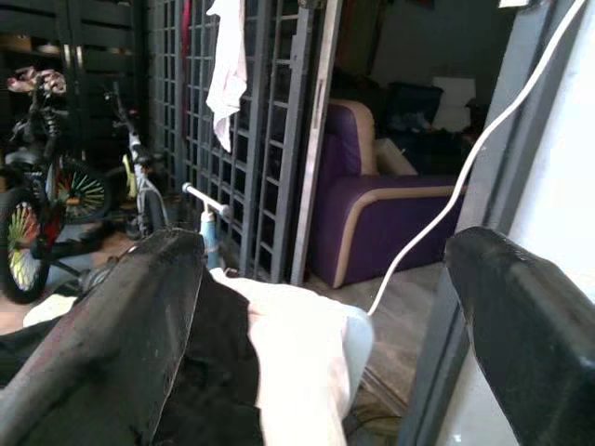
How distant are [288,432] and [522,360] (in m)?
0.334

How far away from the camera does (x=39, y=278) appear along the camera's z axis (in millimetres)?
1391

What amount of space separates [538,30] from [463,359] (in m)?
0.536

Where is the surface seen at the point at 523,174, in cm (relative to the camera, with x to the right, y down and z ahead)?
(34.8, -6.0, 57.1)

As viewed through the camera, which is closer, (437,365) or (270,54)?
(437,365)

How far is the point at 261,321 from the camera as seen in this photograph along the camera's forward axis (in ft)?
1.583

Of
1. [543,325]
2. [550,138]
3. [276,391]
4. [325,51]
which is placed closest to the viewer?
[543,325]

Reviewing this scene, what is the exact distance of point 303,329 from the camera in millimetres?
498

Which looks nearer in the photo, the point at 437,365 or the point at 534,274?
the point at 534,274

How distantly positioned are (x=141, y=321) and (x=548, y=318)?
6.9cm

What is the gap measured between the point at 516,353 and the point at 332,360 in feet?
1.448

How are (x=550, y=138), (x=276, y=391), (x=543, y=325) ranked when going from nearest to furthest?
(x=543, y=325)
(x=276, y=391)
(x=550, y=138)

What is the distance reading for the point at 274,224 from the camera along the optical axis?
1297 mm

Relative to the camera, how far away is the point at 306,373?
429mm

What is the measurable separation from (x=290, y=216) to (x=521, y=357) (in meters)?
1.217

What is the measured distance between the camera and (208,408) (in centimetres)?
33.6

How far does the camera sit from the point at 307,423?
37.2cm

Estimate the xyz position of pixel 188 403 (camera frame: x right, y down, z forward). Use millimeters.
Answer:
(-93, 168, 336)

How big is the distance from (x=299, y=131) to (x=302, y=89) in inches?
4.93

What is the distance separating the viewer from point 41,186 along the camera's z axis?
1411mm

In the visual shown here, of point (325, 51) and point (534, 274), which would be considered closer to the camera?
point (534, 274)

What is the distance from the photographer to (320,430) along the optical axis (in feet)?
1.244

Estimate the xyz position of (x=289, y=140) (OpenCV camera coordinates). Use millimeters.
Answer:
(-11, -228, 1187)
